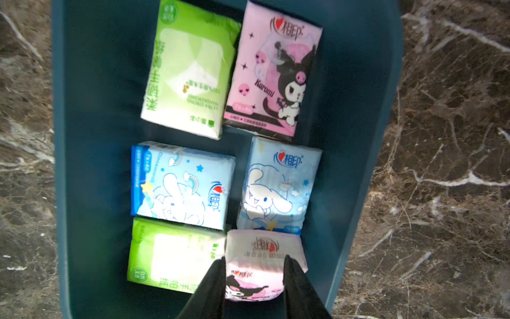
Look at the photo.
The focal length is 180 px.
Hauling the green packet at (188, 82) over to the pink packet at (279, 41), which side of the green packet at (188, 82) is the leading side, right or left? right
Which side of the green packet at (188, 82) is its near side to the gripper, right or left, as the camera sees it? right
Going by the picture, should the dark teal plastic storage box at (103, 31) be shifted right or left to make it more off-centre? left
